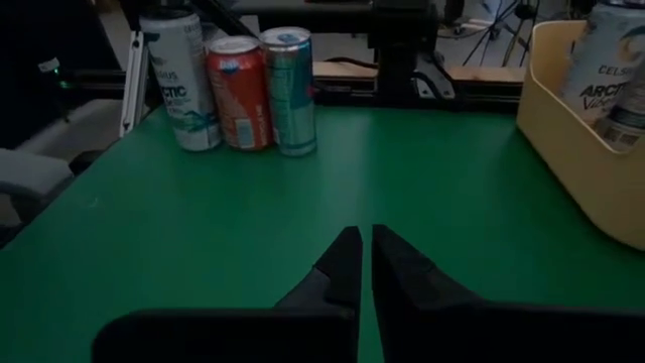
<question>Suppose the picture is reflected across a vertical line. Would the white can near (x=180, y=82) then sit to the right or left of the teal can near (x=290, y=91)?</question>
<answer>right</answer>
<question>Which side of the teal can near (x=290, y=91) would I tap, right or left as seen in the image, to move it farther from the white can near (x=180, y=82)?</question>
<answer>left</answer>
